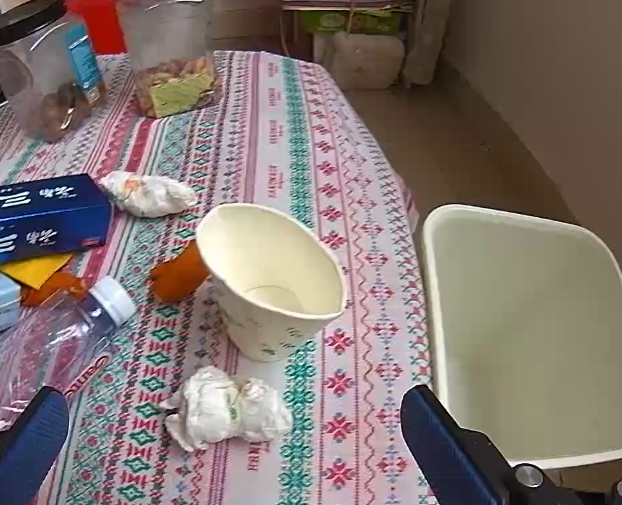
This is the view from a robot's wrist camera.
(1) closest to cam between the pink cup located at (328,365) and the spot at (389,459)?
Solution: I can't answer that: there isn't a pink cup in the photo.
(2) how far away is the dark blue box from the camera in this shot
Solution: 240 mm
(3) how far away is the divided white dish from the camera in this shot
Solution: I can't answer that: there isn't a divided white dish in the photo.
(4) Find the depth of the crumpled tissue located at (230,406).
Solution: 199 mm
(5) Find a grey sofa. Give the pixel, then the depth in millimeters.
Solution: No grey sofa in view, so I can't say.
